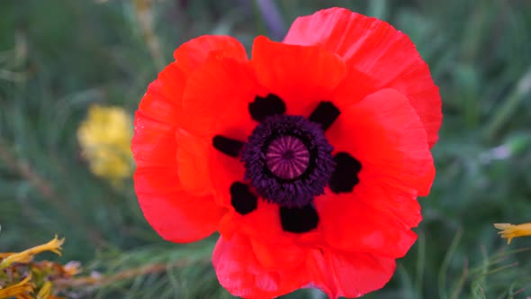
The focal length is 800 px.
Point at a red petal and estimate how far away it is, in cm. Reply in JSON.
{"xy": [375, 57], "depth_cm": 30.5}
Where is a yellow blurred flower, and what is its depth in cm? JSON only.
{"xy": [107, 141], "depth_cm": 44.8}
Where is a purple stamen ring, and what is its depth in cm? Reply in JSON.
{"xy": [288, 160], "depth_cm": 32.4}
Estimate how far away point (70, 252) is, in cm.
49.8
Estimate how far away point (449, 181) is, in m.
0.478
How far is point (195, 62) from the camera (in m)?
0.300
